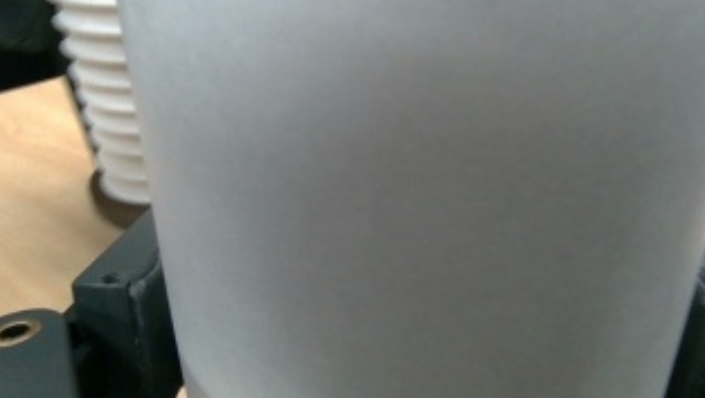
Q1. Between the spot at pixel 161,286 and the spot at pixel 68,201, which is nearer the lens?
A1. spot at pixel 161,286

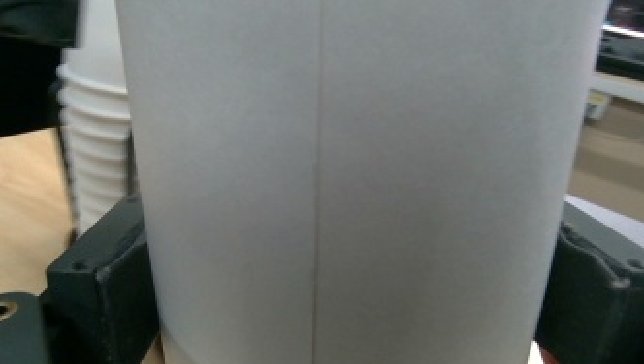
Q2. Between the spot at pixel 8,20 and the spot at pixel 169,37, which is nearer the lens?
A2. spot at pixel 169,37

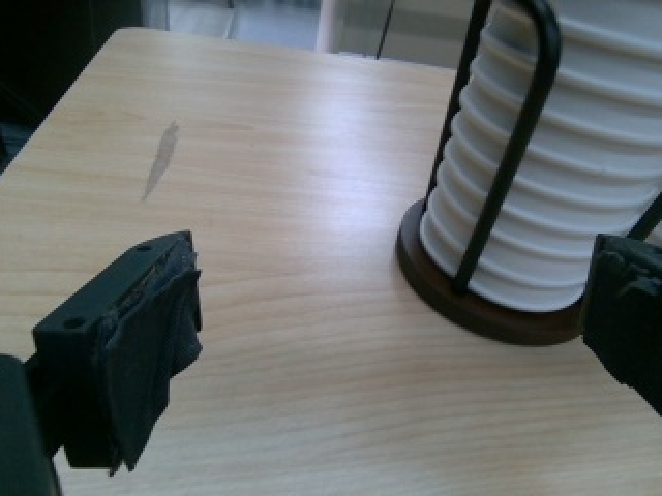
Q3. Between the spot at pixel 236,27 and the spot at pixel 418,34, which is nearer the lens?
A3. spot at pixel 418,34

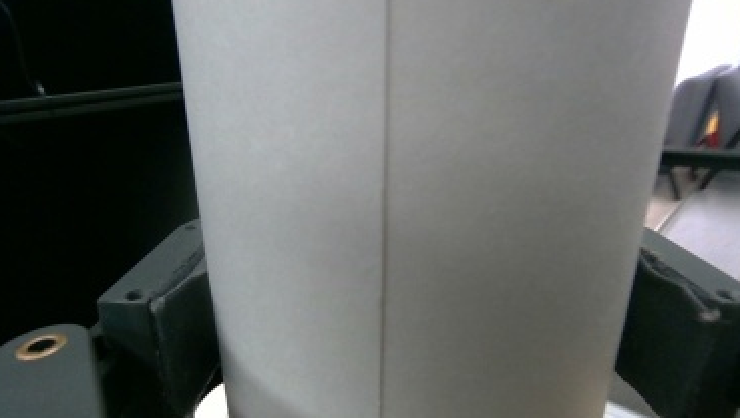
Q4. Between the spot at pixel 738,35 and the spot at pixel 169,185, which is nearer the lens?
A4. spot at pixel 169,185

